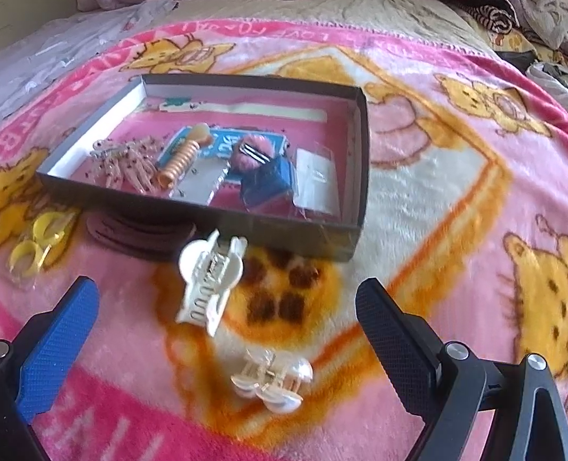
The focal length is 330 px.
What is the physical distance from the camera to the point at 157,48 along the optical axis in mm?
562

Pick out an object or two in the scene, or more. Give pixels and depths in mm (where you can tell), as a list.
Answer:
- box (283, 223): 227 mm
- yellow rings (37, 242)

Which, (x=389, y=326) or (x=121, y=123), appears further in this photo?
(x=121, y=123)

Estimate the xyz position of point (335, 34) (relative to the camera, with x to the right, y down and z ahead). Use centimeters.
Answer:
(13.0, -42.4, 62.6)

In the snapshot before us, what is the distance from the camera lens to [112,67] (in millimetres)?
513

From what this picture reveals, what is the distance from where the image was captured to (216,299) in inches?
7.97

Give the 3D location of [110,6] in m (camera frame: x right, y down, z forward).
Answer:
(-0.789, -1.056, 1.118)

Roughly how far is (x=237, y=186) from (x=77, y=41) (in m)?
0.878

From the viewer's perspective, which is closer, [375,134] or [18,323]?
[18,323]

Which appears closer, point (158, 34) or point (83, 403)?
point (83, 403)

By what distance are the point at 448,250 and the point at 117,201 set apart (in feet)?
0.909

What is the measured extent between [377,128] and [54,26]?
1485 mm

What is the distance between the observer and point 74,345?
8.3 centimetres

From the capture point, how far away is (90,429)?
159 mm

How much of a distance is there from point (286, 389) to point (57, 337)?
0.135 meters

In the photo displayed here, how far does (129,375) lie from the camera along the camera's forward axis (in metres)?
0.186

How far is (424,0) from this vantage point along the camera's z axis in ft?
3.672

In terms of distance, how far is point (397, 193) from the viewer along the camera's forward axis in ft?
0.979
